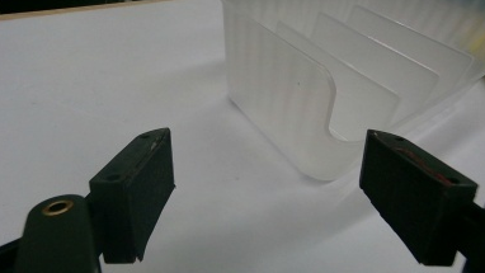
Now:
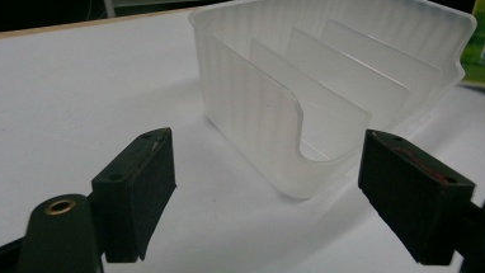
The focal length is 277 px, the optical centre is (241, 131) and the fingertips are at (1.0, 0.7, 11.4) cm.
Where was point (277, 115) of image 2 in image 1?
[307, 93]
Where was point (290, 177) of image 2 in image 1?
[315, 158]
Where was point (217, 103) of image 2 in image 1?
[243, 84]
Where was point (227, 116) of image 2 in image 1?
[252, 96]
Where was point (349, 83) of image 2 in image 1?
[377, 68]
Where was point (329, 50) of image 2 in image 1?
[357, 34]
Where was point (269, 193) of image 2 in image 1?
[291, 175]
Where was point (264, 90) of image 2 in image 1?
[295, 67]
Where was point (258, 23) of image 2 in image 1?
[285, 5]
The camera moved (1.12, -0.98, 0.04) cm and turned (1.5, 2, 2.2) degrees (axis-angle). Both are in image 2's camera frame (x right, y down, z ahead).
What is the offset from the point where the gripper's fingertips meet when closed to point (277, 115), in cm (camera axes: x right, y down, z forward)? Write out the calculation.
In image 1: (307, 93)
Lens distortion: small
With the camera's turn undone = (307, 93) rotated by (-1.5, -2, -2.2) degrees = (295, 98)
Disparity in x = 295 - 277 = 18 px
Pixels from centre = 295 - 241 = 54 px
Depth = (focal length * move right - pixels from centre * move ahead) / disparity = (277 * 1.12 - 54 * 0.04) / 18 = (310.24 - 2.16) / 18 = 308.08 / 18 = 17.1 cm
Right of the camera = (x - centre x) * depth / focal length = (277 - 241) * 17.1 / 277 = 2.2 cm
Down from the camera = (y - centre y) * depth / focal length = (115 - 131) * 17.1 / 277 = -1.0 cm
From the fingertips = (right, down, depth) - fingertips = (2.2, -1.0, 17.1) - (1.0, 0.7, 11.4) = (1.2, -1.7, 5.7) cm
Would closing now pinch that exact spot? no
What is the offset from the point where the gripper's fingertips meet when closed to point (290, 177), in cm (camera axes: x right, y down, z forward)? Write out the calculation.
In image 1: (315, 158)
Lens distortion: small
With the camera's turn undone = (315, 158) rotated by (-1.5, -2, -2.2) degrees = (306, 162)
Disparity in x = 306 - 290 = 16 px
Pixels from centre = 306 - 241 = 65 px
Depth = (focal length * move right - pixels from centre * move ahead) / disparity = (277 * 1.12 - 65 * 0.04) / 16 = (310.24 - 2.6) / 16 = 307.64 / 16 = 19.2 cm
Right of the camera = (x - centre x) * depth / focal length = (290 - 241) * 19.2 / 277 = 3.4 cm
Down from the camera = (y - centre y) * depth / focal length = (177 - 131) * 19.2 / 277 = 3.2 cm
From the fingertips = (right, down, depth) - fingertips = (3.4, 3.2, 19.2) - (1.0, 0.7, 11.4) = (2.4, 2.5, 7.8) cm
Would closing now pinch that exact spot? no
